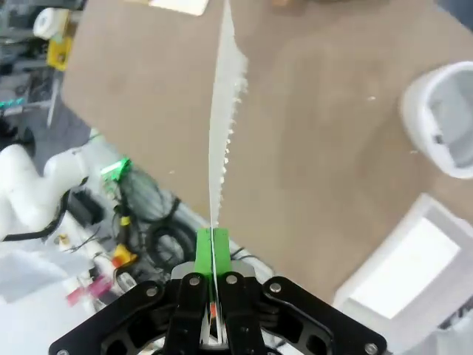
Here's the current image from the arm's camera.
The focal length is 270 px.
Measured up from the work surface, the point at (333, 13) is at 0.0 in.
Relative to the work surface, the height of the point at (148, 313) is 16.0 in.
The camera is 17.9 in above the work surface.
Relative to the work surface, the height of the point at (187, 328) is 16.1 in.
